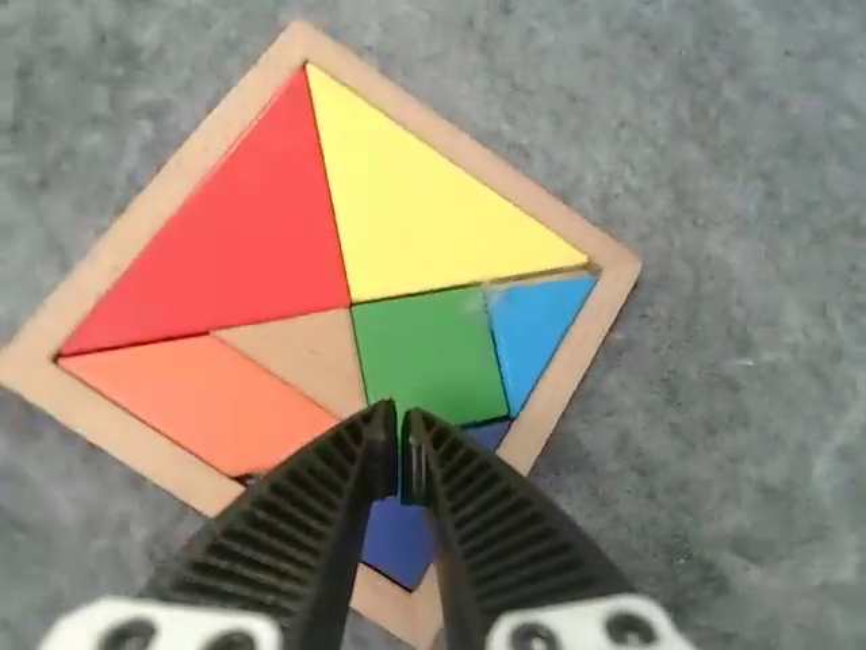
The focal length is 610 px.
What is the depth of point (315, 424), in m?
0.159
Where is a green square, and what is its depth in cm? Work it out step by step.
Position in the image: (425, 345)
Opposite edges: (363, 372), (494, 351)
Span in the image = √((494 − 363)² + (372 − 351)²) = 133 px
Real span ≈ 3.7 cm
Depth = focal length × real span / span in the image = 610 × 3.7 / 133 = 17.0 cm
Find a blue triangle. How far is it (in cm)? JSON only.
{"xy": [531, 314], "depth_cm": 17.7}
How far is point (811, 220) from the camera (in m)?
0.203
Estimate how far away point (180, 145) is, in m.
0.172
